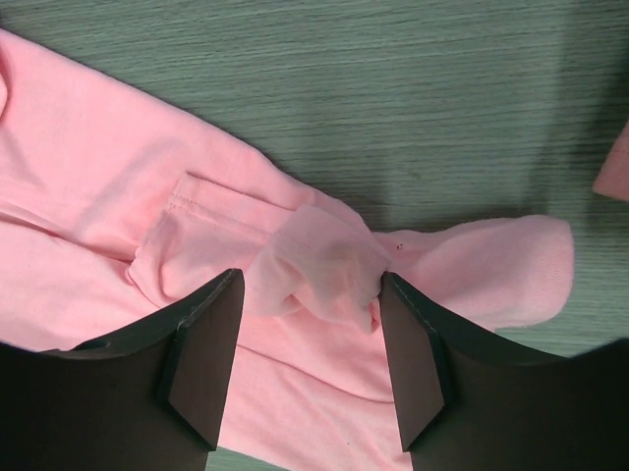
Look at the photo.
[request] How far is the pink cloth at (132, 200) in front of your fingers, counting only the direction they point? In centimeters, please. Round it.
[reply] About 9 cm along the axis.
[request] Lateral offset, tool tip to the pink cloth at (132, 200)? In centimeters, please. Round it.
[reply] 11 cm left, approximately.
